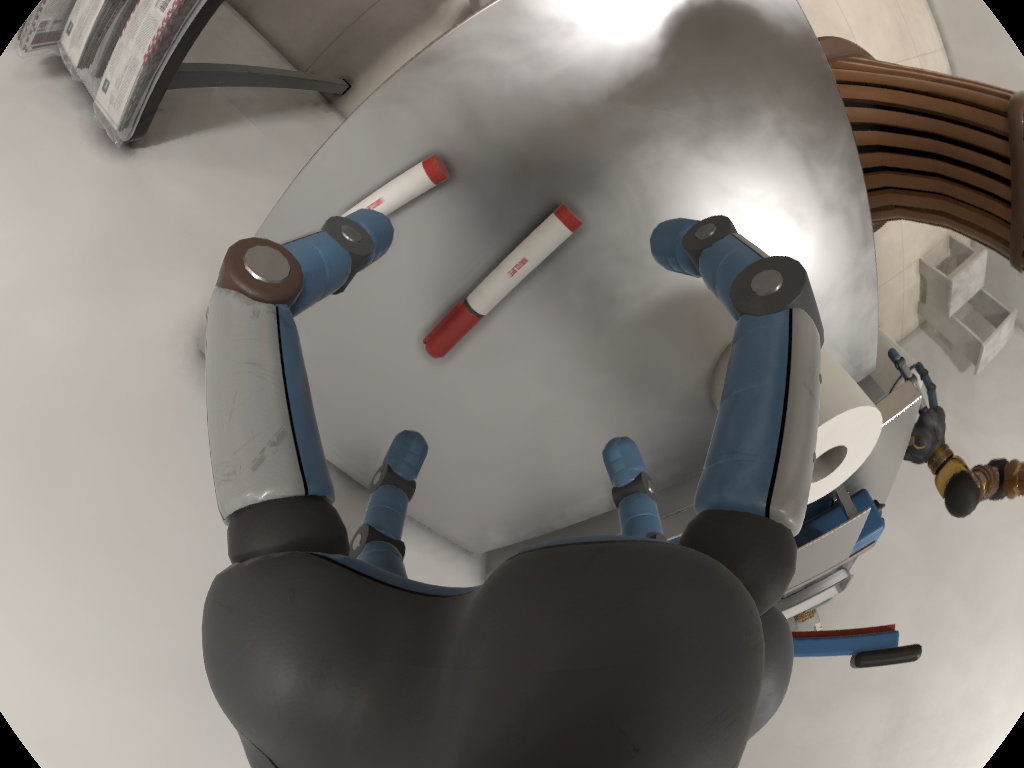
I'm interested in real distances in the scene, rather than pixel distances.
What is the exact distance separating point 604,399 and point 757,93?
0.260 meters

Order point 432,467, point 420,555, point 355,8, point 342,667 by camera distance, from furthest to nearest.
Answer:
point 355,8 → point 420,555 → point 432,467 → point 342,667

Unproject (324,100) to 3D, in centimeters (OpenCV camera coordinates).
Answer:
(-54.1, -81.9, 73.5)

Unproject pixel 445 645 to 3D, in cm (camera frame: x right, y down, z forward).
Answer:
(-0.8, 3.0, 3.4)

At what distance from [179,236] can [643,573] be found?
0.516 meters

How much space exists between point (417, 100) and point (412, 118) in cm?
1.2

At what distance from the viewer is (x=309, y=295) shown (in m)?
0.086

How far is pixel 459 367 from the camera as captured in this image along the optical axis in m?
0.279

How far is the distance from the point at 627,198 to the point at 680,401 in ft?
0.587

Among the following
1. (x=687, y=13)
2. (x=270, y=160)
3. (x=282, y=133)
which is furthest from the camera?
(x=282, y=133)

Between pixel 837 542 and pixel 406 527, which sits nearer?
pixel 837 542

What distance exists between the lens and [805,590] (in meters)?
0.591

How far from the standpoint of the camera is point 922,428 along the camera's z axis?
1.167 ft

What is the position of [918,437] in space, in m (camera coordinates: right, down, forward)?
(0.718, 0.095, 0.351)

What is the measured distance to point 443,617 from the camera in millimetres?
42

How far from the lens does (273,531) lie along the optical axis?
0.045 metres

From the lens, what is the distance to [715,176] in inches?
7.10

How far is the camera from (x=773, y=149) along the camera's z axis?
0.161 meters

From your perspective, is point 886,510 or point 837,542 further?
point 886,510

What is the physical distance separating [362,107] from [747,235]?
262 mm

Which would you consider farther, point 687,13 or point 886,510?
point 886,510

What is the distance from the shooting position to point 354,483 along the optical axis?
38.4 cm

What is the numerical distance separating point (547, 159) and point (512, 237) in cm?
5.4
